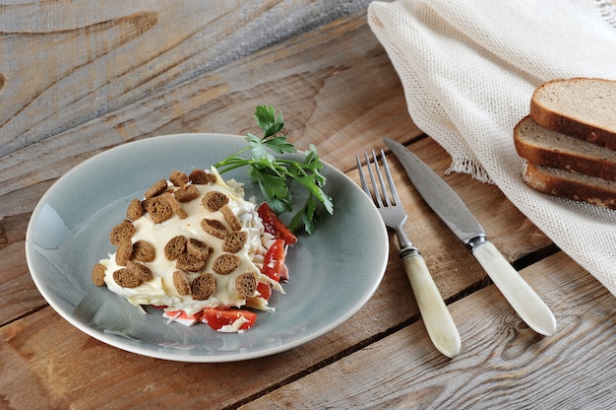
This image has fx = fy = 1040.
* **3D dist the table knife near column 475, row 240 to the gray ceramic plate near column 123, row 326 (cm):** 28.0
* **the red tomato slice near column 228, row 317 camera distance (cm):** 71.4
* **estimated depth of the metal fork near column 410, row 258 (cm):** 78.2
* **far object the surface at column 300, row 43 vs the gray ceramic plate near column 123, row 326:** surface at column 300, row 43
* **depth of the parsley sprig near column 282, row 171 (cm):** 82.2
* **the table knife near column 475, row 240 depth value (cm):** 80.9
